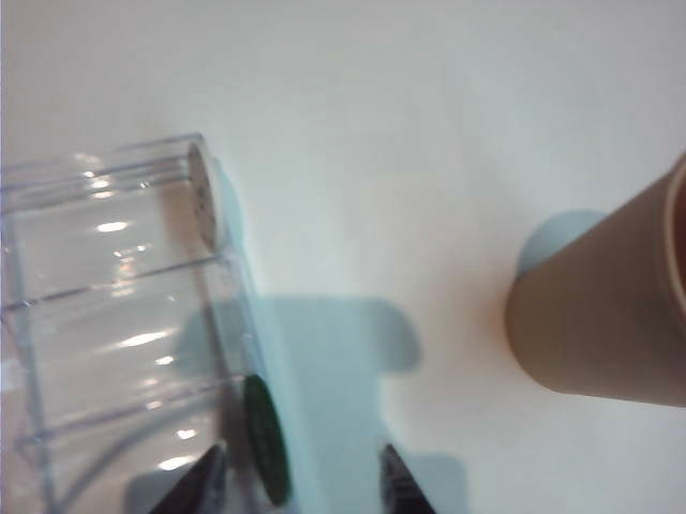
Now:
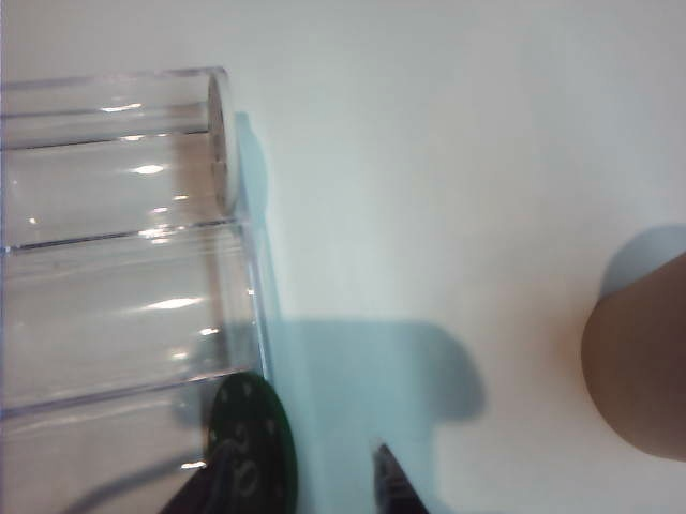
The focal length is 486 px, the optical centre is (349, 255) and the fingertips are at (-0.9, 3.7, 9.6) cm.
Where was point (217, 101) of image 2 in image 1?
[199, 162]
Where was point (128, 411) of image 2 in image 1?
[148, 420]
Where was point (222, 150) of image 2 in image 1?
[208, 204]
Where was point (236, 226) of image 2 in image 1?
[223, 260]
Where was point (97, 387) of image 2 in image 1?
[119, 404]
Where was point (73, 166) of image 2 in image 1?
[72, 224]
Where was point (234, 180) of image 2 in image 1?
[221, 228]
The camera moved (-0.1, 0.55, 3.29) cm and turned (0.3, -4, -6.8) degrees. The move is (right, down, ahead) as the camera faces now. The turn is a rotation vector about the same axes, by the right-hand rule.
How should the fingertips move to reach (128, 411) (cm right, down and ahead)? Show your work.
Match in image 1: (148, 420)
Lens distortion: small
Without the rotation = (148, 420) rotated by (-0.3, 4, 6.8) degrees = (169, 396)
Shift in x = 169 - 128 = 41 px
Pixels from centre = 169 - 349 = -180 px
Depth = (focal length * move right - pixels from centre * move ahead) / shift = (486 * (-0.1) - (-180) * 3.29) / 41 = (-48.6 - (-592.2)) / 41 = 543.6 / 41 = 13.3 cm
Right of the camera = (x - centre x) * depth / focal length = (128 - 349) * 13.3 / 486 = -6.0 cm
Down from the camera = (y - centre y) * depth / focal length = (411 - 255) * 13.3 / 486 = 4.3 cm
Offset = (right, down, depth) - fingertips = (-6.0, 4.3, 13.3) - (-0.9, 3.7, 9.6) = (-5.1, 0.6, 3.7) cm
Between the fingers? no
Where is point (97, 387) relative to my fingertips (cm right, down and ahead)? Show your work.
Match in image 1: (119, 404)
Lens distortion: small
Without the rotation = (119, 404) rotated by (-0.3, 4, 6.8) degrees = (143, 377)
Shift in x = 143 - 97 = 46 px
Pixels from centre = 143 - 349 = -206 px
Depth = (focal length * move right - pixels from centre * move ahead) / shift = (486 * (-0.1) - (-206) * 3.29) / 46 = (-48.6 - (-677.74)) / 46 = 629.14 / 46 = 13.7 cm
Right of the camera = (x - centre x) * depth / focal length = (97 - 349) * 13.7 / 486 = -7.1 cm
Down from the camera = (y - centre y) * depth / focal length = (387 - 255) * 13.7 / 486 = 3.7 cm
Offset = (right, down, depth) - fingertips = (-7.1, 3.7, 13.7) - (-0.9, 3.7, 9.6) = (-6.2, 0.0, 4.1) cm
Between the fingers? no
